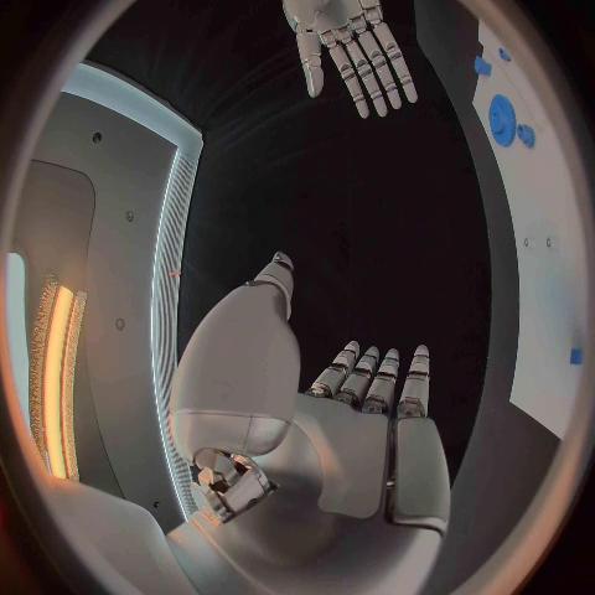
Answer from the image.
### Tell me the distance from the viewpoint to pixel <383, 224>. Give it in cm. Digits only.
55.2

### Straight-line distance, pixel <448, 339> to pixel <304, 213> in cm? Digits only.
67.1

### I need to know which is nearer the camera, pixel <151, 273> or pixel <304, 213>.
pixel <304, 213>

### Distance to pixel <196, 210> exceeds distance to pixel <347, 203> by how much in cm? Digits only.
49.0

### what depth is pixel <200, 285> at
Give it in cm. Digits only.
101.5

